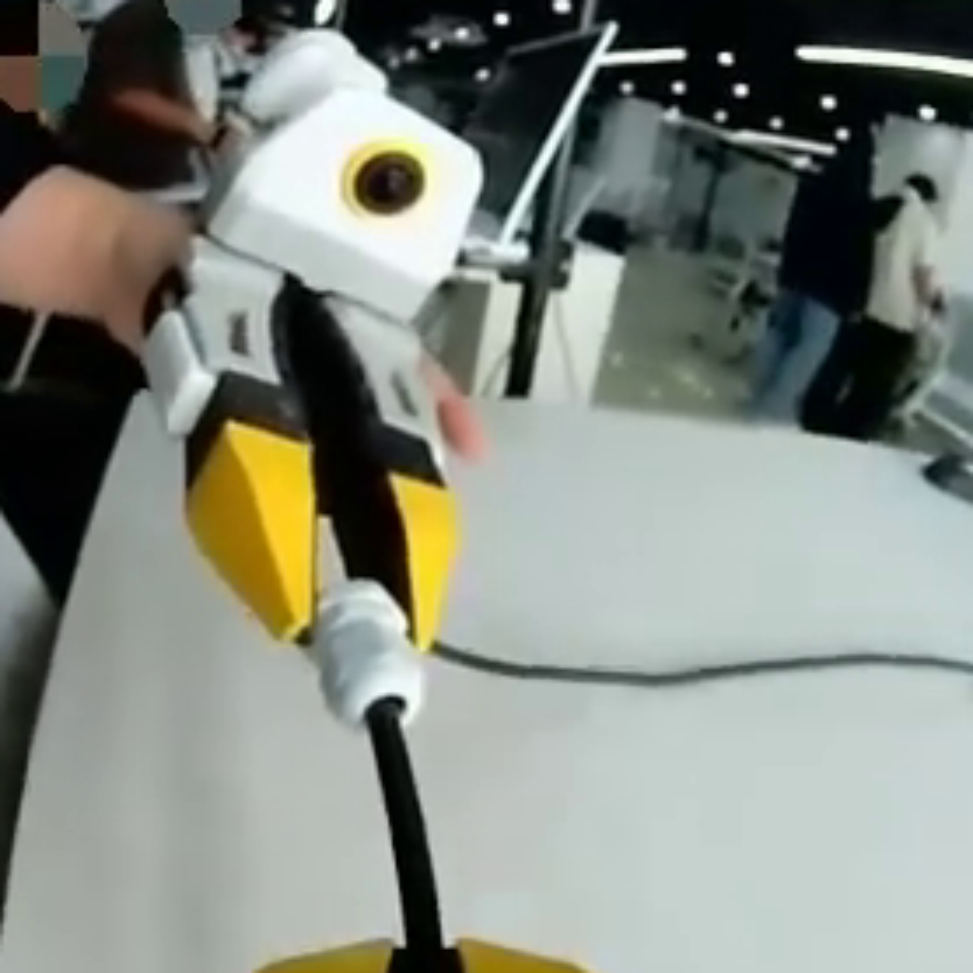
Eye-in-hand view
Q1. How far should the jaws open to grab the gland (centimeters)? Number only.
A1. 2.0

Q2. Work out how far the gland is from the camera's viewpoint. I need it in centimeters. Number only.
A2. 15.0

